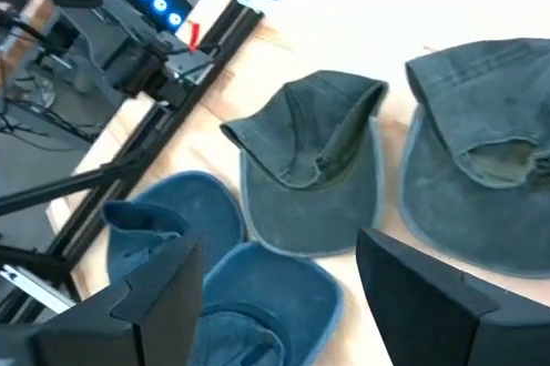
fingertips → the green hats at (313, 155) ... 33.7 cm
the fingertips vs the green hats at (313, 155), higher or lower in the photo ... lower
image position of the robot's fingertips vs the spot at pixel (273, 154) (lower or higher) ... lower
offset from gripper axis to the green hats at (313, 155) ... right 6.0 cm, then down 6.2 cm
